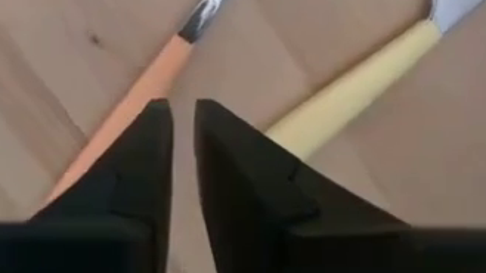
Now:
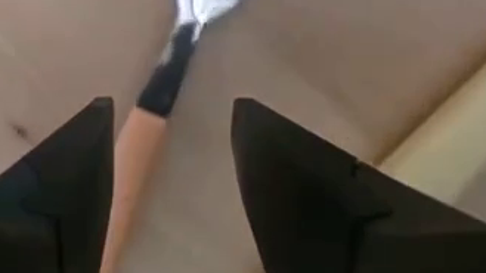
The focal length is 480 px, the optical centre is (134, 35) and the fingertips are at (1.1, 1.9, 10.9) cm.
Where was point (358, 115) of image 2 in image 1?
[304, 62]
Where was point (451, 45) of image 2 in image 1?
[366, 31]
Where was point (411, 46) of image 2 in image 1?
[343, 27]
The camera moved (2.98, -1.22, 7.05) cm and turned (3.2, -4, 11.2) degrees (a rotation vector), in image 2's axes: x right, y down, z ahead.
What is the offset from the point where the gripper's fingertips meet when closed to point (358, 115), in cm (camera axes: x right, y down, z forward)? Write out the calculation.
Same point in image 1: (304, 62)
Lens distortion: small
Without the rotation = (304, 62) rotated by (-3.2, 4, -11.2) degrees = (348, 52)
Parallax in y = 52 − 115 = -63 px
Pixels from centre = 52 − 35 = 17 px
Depth = (focal length × move down − pixels from centre × move ahead) / parallax = (480 × (-1.22) − 17 × 7.05) / (-63) = (-585.6 − 119.85) / (-63) = -705.45 / (-63) = 11.2 cm
Right of the camera = (x − centre x) × depth / focal length = (358 − 134) × 11.2 / 480 = 5.2 cm
Down from the camera = (y − centre y) × depth / focal length = (115 − 35) × 11.2 / 480 = 1.9 cm
Offset = (right, down, depth) − fingertips = (5.2, 1.9, 11.2) − (1.1, 1.9, 10.9) = (4.1, 0.0, 0.3) cm
Between the fingers? maybe
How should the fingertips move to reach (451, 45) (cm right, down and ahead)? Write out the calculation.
Same point in image 1: (366, 31)
Lens distortion: small
Without the rotation = (366, 31) rotated by (-3.2, 4, -11.2) degrees = (405, 8)
Parallax in x = 405 − 451 = -46 px
Pixels from centre = 405 − 134 = 271 px
Depth = (focal length × move right − pixels from centre × move ahead) / parallax = (480 × 2.98 − 271 × 7.05) / (-46) = (1430.4 − 1910.55) / (-46) = -480.15 / (-46) = 10.4 cm
Right of the camera = (x − centre x) × depth / focal length = (451 − 134) × 10.4 / 480 = 6.9 cm
Down from the camera = (y − centre y) × depth / focal length = (45 − 35) × 10.4 / 480 = 0.2 cm
Offset = (right, down, depth) − fingertips = (6.9, 0.2, 10.4) − (1.1, 1.9, 10.9) = (5.8, -1.7, -0.5) cm
Between the fingers? no
